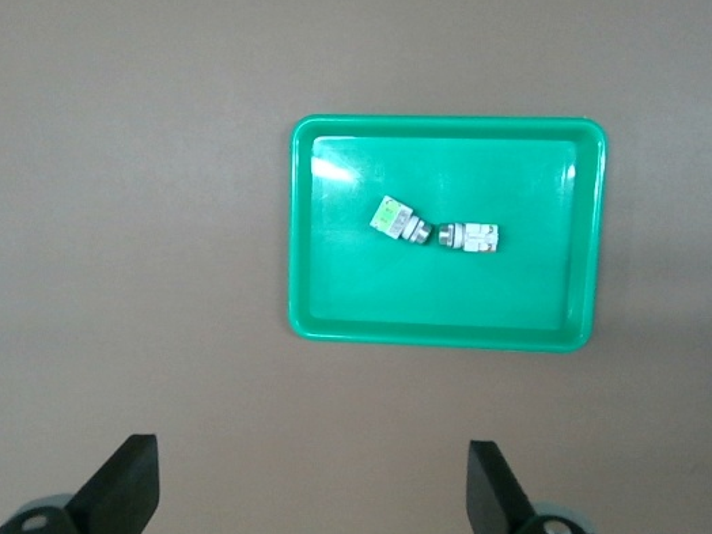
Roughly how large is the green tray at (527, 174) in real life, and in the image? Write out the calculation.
Physical span: about 33.7 cm
Edge pixels: (290, 230), (598, 235)
Span in the image = sqrt((598 - 290)^2 + (235 - 230)^2) = 308 px
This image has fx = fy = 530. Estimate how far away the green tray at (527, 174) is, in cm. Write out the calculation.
Depth = focal length * physical span / span in the image = 530 * 33.7 / 308 = 58.0 cm
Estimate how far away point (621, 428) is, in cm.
60.9
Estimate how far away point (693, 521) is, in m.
0.61
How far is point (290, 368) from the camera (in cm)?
64.0
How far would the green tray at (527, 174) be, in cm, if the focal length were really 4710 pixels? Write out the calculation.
Depth = focal length * physical span / span in the image = 4710 * 33.7 / 308 = 515.3 cm
